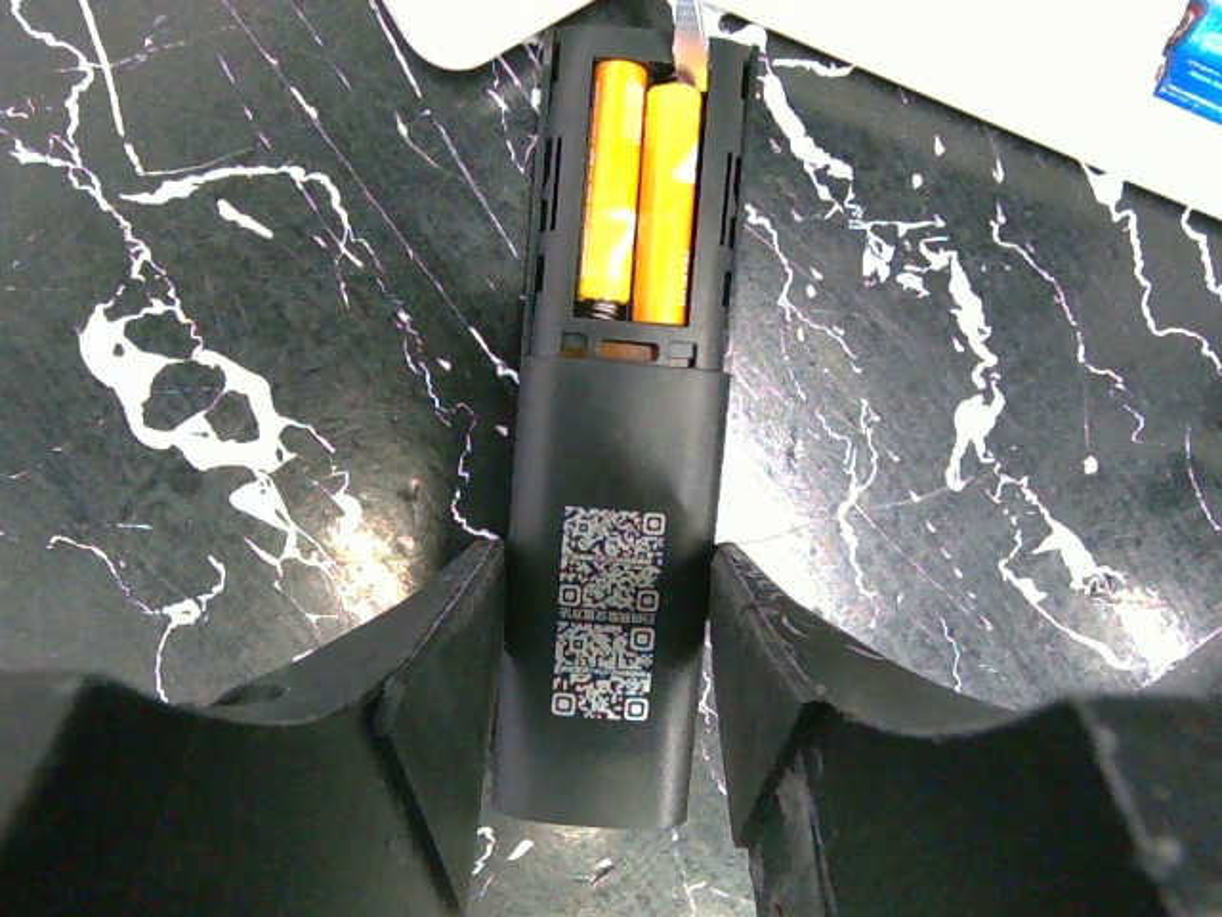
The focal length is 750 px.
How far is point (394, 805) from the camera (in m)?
0.072
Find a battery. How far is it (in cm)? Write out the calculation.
Position in the image: (621, 81)
Endpoints: (602, 318), (622, 62)
Apparent span = √((622 − 602)² + (318 − 62)²) = 257 px
Actual span ≈ 4.5 cm
Distance = focal length × actual span / apparent span = 750 × 4.5 / 257 = 13.1 cm
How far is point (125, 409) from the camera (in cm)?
14.2
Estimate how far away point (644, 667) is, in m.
0.139
